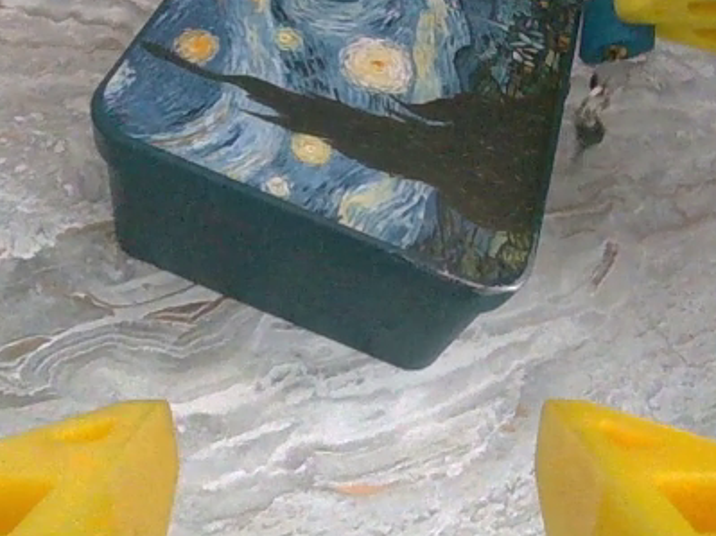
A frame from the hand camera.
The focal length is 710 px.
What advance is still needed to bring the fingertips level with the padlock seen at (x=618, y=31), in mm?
approximately 158 mm
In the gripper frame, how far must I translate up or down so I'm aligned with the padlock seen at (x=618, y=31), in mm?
up 13 mm
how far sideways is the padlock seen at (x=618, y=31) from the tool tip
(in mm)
right 88 mm
